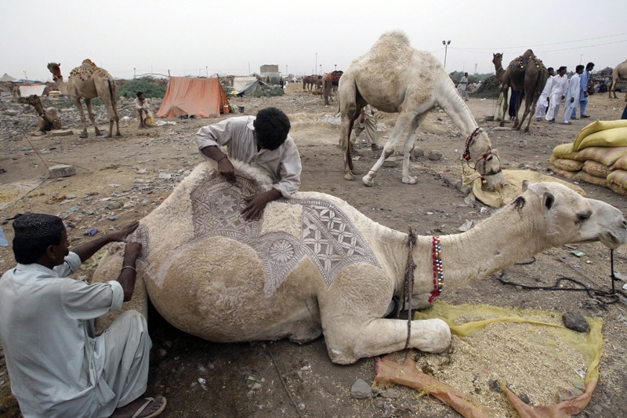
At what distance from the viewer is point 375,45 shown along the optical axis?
6977mm

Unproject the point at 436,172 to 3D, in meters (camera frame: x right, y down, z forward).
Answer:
(2.73, -0.80, 7.72)

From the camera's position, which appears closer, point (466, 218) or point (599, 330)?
point (599, 330)

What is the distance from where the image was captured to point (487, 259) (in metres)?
2.61

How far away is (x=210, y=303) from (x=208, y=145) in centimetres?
119

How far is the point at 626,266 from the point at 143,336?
16.0ft

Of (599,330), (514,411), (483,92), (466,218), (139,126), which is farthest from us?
(483,92)

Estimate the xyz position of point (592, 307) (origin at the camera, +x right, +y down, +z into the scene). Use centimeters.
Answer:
(254, 90, 317)

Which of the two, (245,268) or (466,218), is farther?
(466,218)

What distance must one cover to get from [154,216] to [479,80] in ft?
179

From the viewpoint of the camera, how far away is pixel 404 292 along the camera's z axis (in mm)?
2742

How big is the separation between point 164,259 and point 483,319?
8.46 feet

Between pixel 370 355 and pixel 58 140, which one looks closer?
pixel 370 355

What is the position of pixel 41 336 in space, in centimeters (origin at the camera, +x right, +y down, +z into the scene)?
(-136, 64, 174)

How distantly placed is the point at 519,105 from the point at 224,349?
14.1 m

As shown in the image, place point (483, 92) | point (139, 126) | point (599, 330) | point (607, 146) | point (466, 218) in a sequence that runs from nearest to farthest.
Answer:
point (599, 330) < point (466, 218) < point (607, 146) < point (139, 126) < point (483, 92)

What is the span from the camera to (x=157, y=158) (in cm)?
880

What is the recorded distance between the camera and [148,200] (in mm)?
5641

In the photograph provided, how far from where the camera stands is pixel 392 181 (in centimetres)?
721

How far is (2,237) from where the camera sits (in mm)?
3508

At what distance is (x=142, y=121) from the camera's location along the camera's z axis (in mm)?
13969

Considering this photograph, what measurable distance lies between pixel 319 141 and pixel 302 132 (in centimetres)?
164

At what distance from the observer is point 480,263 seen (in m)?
2.62
